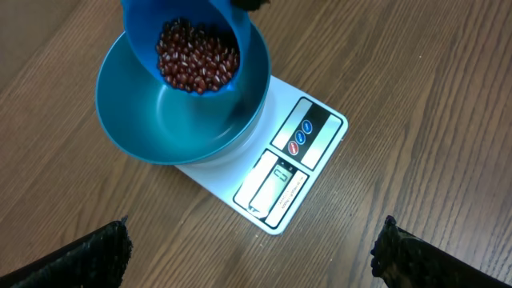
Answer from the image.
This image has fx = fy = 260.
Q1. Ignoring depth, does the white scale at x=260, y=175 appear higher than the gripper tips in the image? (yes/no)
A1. Yes.

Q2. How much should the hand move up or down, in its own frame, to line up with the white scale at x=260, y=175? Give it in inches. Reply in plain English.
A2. It's 3 in down in the gripper's frame.

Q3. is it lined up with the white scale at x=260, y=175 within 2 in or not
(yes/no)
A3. no

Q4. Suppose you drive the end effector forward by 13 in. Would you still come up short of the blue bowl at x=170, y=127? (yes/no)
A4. no

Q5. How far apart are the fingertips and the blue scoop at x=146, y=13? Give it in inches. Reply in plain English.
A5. approx 7 in

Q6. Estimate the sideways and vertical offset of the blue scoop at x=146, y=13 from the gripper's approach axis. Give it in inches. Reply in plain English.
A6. The gripper should go 3 in left and 3 in up.

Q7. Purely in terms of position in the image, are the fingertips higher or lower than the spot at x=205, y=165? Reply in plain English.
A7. The fingertips are lower in the image.

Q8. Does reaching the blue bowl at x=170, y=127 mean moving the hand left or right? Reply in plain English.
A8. Easy: left.

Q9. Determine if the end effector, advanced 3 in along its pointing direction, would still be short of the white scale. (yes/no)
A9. yes

